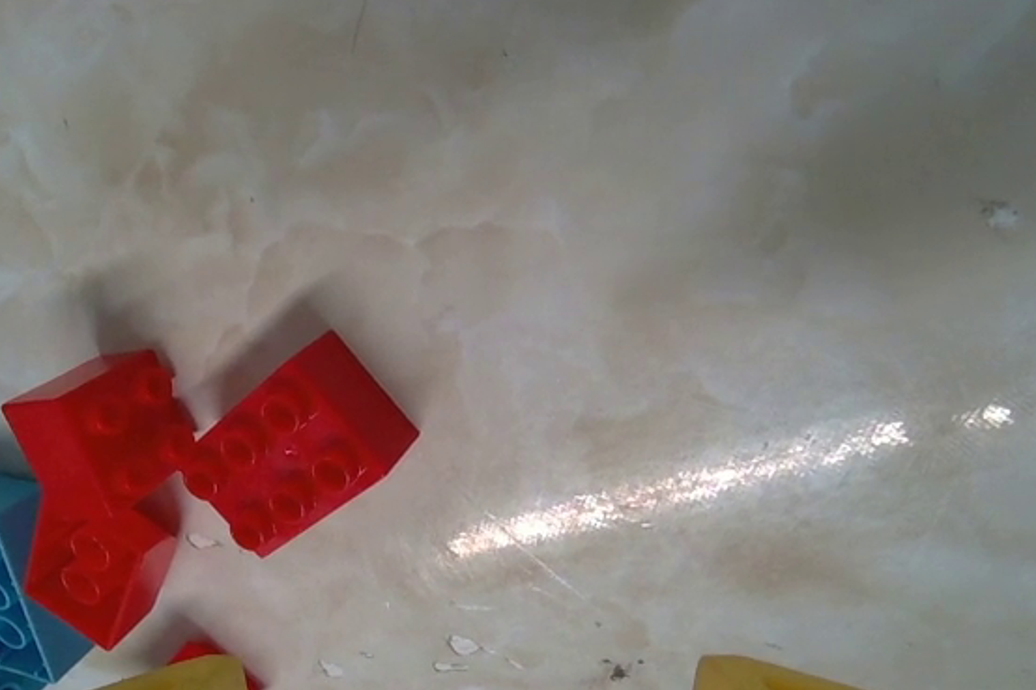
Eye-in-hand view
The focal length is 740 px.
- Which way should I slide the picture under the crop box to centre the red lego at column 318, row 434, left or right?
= right
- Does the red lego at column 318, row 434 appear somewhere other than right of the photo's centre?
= yes
